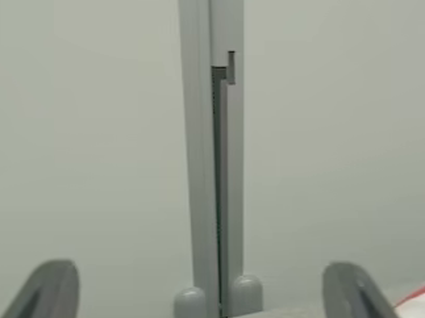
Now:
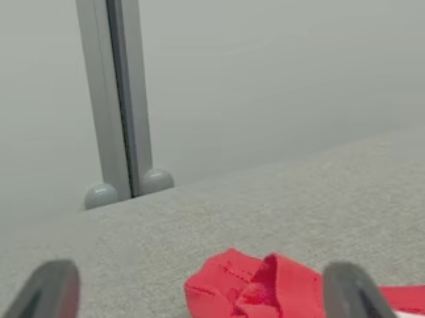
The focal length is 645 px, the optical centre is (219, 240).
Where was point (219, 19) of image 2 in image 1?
[320, 135]
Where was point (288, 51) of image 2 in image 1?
[387, 169]
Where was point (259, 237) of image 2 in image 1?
out of view
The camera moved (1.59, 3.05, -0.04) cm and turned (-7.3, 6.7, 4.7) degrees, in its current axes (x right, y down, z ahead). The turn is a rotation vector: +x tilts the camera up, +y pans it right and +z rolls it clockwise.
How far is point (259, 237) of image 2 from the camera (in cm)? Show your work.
In image 1: out of view, so can't triangulate
Depth: about 36.9 cm
